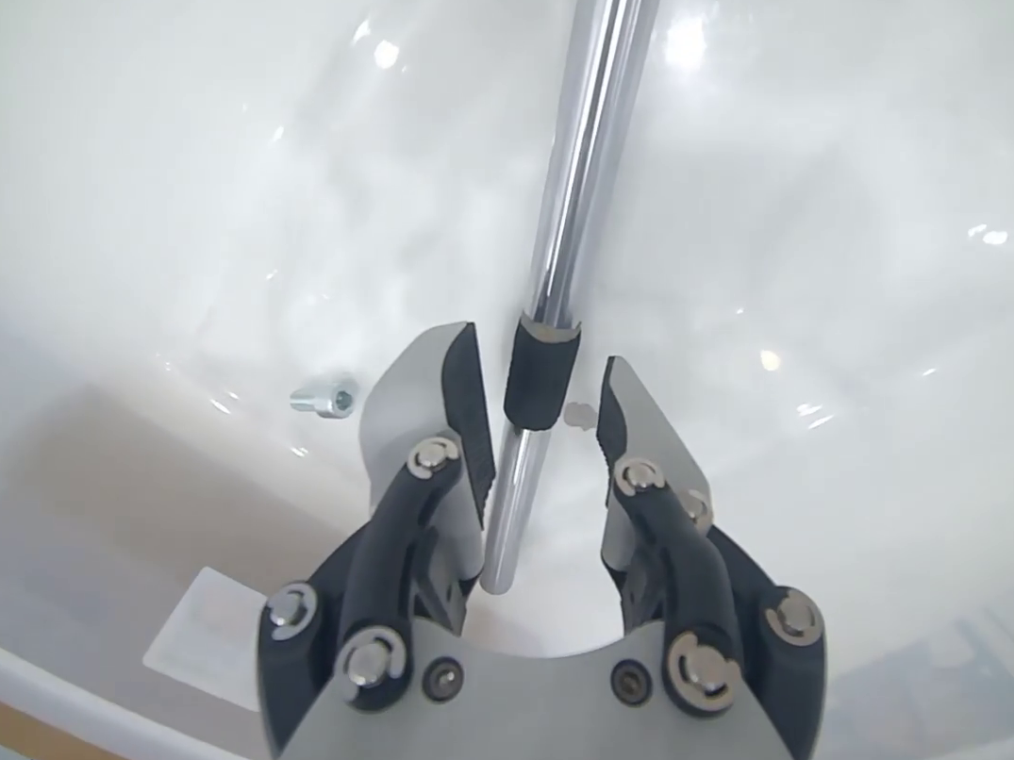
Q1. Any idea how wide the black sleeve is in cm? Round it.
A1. A gripper closing on the black sleeve needs an opening of about 2 centimetres.

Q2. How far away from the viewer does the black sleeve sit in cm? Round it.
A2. The depth of the black sleeve is 14 centimetres.

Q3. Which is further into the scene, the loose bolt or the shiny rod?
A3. Out of the loose bolt and the shiny rod, the one further from the camera is the loose bolt.

